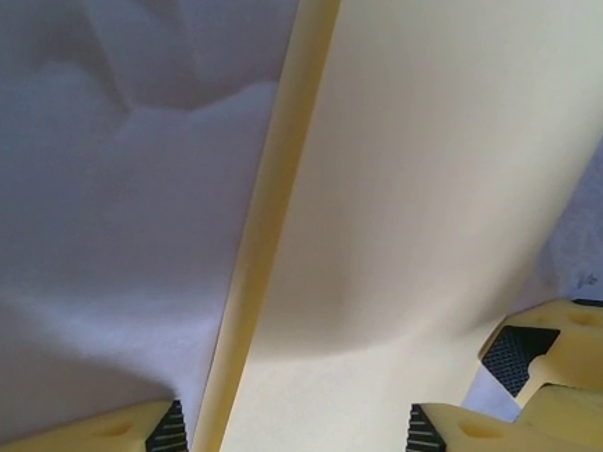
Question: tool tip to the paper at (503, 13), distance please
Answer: The gap is 7.8 cm.

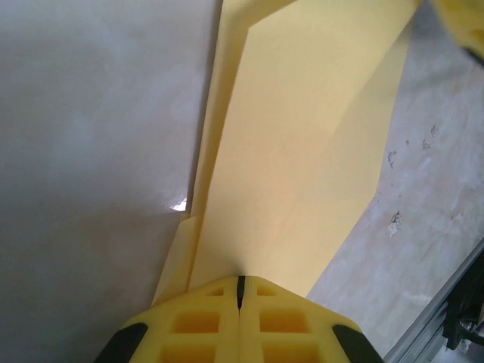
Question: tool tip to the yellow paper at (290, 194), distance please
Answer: The gap is 3.5 cm.

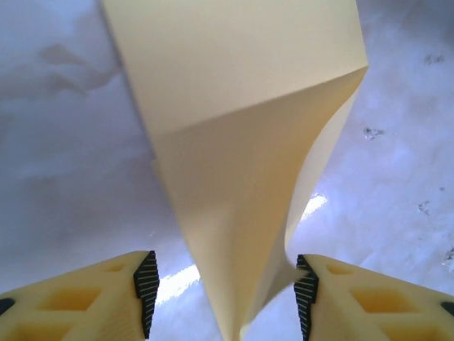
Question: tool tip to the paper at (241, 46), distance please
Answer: The gap is 8.9 cm.

